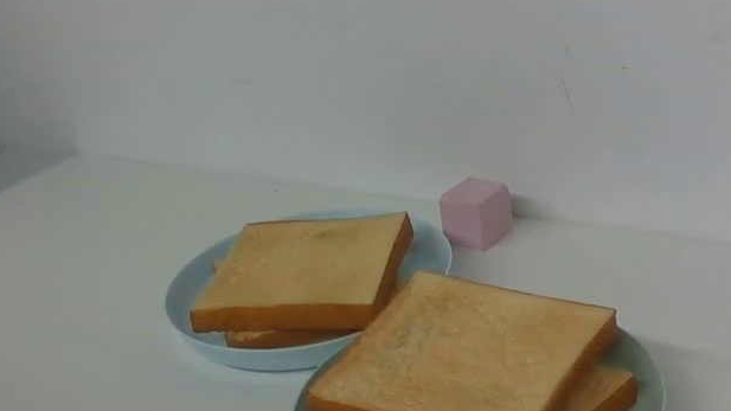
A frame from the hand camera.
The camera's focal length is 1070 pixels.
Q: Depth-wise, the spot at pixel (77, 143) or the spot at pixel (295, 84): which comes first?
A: the spot at pixel (295, 84)
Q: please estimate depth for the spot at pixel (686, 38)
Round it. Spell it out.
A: sixty-three centimetres
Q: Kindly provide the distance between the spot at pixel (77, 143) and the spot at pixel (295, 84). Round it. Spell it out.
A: thirty centimetres
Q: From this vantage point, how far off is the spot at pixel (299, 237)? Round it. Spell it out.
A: sixty-nine centimetres
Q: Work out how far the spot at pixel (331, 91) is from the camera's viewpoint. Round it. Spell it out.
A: eighty-one centimetres
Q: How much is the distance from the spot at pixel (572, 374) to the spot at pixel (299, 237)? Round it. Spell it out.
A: twenty-four centimetres
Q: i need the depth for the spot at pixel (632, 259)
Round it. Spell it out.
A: sixty-seven centimetres
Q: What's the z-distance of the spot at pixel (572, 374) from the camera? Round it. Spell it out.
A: fifty centimetres
